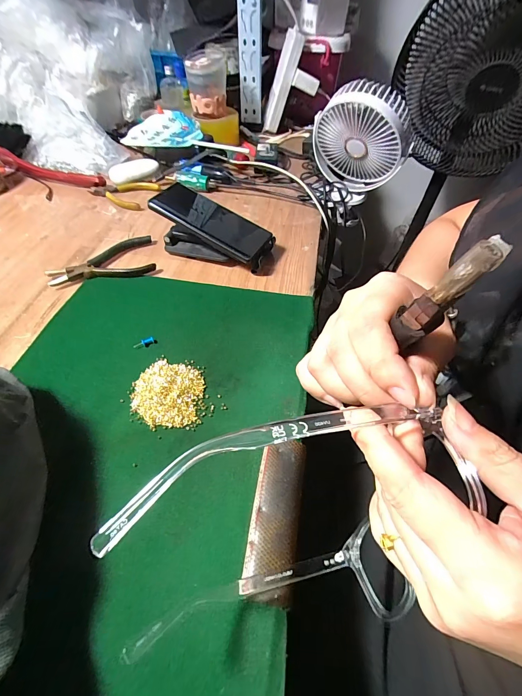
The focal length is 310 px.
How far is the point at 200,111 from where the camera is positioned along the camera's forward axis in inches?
25.74

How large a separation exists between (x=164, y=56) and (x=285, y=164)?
1.332 ft

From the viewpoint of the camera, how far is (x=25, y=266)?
448 mm

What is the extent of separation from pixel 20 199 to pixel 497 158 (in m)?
1.02

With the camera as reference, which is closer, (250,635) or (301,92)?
(250,635)

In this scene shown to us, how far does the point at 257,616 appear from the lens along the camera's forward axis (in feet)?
0.70

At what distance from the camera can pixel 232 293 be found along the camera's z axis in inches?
16.15

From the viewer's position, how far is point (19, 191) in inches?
23.28

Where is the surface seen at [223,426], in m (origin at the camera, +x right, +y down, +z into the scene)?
(-0.036, 0.075, 0.299)

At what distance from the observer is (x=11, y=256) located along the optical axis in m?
0.47

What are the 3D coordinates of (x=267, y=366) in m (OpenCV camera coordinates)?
(0.007, 0.020, 0.343)

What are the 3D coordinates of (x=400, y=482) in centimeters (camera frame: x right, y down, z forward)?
(5.1, 4.9, 11.5)

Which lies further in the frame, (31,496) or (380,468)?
(31,496)

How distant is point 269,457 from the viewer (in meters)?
0.28

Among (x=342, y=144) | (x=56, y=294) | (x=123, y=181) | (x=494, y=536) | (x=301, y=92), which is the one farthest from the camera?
(x=301, y=92)

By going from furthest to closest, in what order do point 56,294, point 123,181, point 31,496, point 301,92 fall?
1. point 301,92
2. point 123,181
3. point 56,294
4. point 31,496

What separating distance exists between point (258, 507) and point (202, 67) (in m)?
0.75

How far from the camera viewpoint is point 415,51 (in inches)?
26.65

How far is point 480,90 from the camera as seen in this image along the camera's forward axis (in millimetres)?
652

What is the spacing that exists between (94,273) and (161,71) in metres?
0.62

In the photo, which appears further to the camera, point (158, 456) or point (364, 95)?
point (364, 95)

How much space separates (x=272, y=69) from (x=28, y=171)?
62.1 centimetres

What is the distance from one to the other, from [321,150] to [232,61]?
1.209ft
